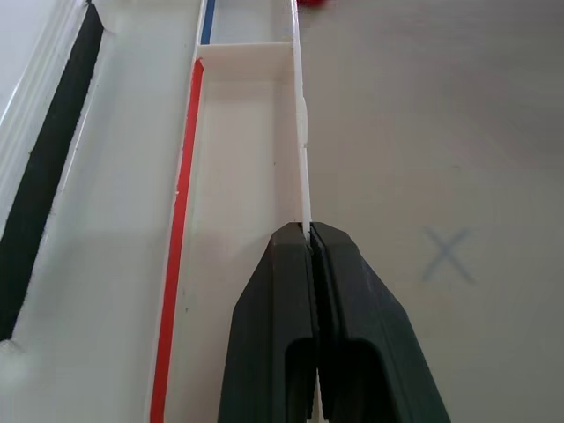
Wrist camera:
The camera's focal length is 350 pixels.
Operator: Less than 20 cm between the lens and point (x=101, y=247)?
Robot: yes
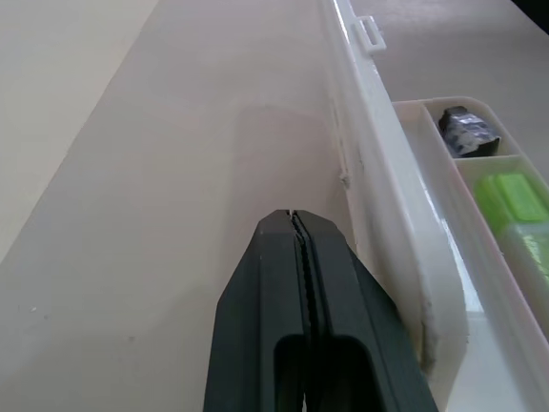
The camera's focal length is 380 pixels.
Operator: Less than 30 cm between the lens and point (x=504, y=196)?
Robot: yes
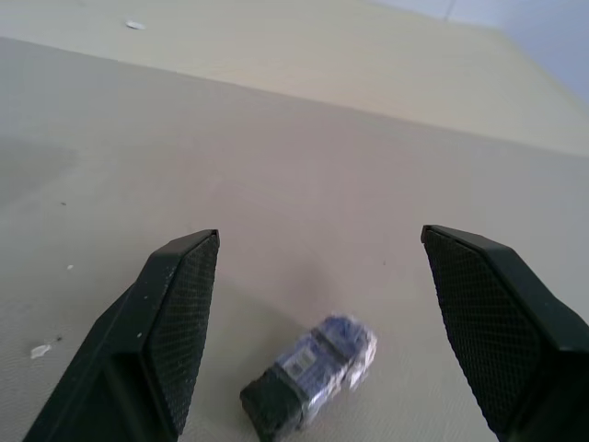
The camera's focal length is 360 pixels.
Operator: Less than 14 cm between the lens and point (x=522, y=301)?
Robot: yes
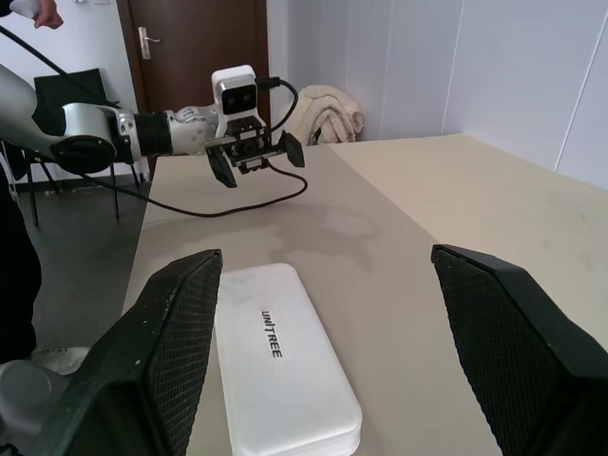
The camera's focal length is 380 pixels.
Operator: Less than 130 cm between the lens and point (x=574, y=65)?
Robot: yes
